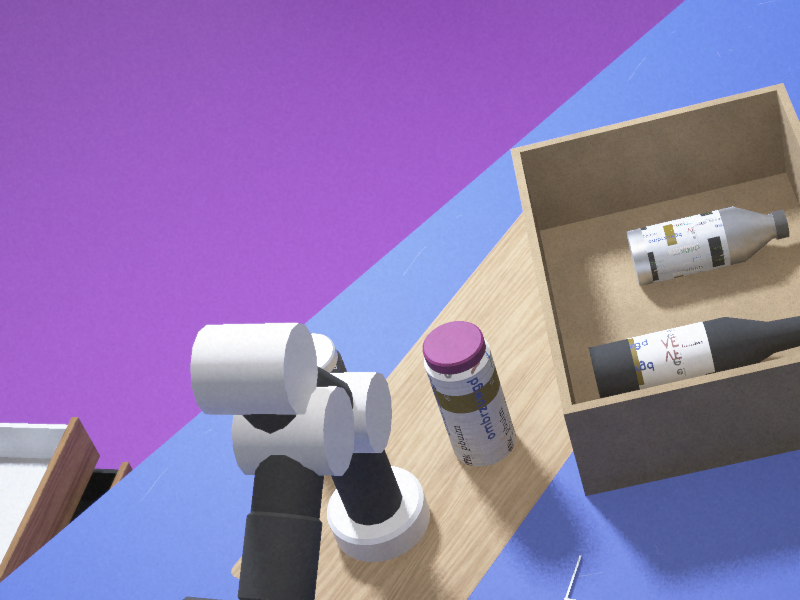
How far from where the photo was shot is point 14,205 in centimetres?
376.4

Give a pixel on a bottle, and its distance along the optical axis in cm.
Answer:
[702,242], 173.7 cm

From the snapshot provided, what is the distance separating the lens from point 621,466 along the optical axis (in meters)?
1.58

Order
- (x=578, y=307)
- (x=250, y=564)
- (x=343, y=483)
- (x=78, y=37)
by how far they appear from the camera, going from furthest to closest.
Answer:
(x=78, y=37) > (x=578, y=307) > (x=343, y=483) > (x=250, y=564)

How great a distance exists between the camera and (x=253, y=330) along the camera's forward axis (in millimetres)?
1331

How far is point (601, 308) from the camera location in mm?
1776

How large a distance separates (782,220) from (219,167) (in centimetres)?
210.3

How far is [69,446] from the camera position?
2.55m

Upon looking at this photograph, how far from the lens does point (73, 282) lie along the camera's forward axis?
11.523ft

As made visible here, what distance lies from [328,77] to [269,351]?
2569mm

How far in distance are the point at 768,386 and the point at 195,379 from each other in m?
0.54

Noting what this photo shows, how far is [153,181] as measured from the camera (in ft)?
12.14

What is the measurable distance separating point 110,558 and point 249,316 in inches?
63.65

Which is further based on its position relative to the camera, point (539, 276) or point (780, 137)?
point (780, 137)

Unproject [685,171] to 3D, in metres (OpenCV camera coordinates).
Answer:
(0.317, -0.142, 1.845)

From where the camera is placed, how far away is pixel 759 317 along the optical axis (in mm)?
1711

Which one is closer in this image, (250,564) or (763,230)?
(250,564)

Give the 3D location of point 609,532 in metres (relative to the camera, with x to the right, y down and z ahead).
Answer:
(0.197, 0.219, 1.567)
